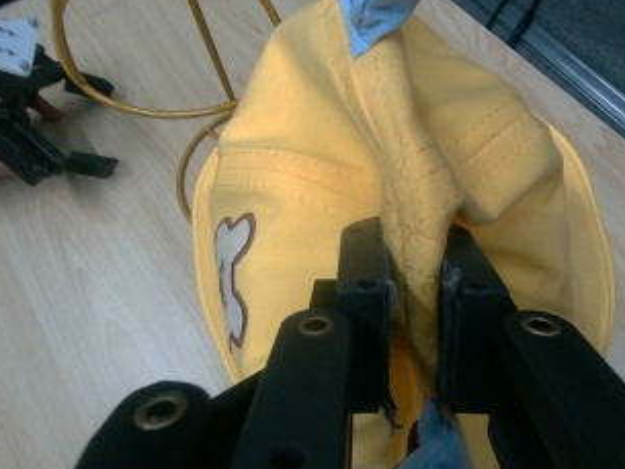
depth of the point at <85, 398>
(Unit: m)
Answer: Approx. 0.367 meters
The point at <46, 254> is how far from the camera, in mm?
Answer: Approx. 423 millimeters
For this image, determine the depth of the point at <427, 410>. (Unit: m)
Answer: Approx. 0.086 meters
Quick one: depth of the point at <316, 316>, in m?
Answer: Approx. 0.075 meters
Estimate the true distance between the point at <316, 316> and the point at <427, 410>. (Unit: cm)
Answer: Approx. 3.2 centimeters
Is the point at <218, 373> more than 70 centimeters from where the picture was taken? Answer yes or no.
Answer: No
